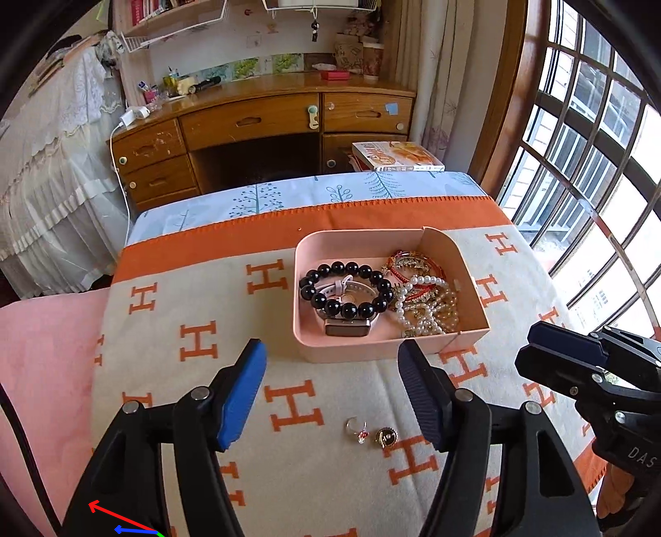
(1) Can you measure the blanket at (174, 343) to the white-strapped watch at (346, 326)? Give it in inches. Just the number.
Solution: 7.4
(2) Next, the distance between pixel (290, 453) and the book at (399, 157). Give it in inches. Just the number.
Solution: 29.2
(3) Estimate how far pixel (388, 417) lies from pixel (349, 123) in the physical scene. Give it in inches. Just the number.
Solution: 35.0
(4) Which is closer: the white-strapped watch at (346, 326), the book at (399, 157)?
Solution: white-strapped watch
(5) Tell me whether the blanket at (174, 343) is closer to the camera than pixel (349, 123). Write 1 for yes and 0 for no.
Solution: 1
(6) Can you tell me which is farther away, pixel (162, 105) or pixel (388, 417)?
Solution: pixel (162, 105)
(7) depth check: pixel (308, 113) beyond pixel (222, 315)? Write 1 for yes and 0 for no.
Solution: 1
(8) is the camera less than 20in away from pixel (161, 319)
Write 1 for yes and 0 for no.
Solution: 1
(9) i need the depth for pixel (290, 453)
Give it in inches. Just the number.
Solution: 7.1
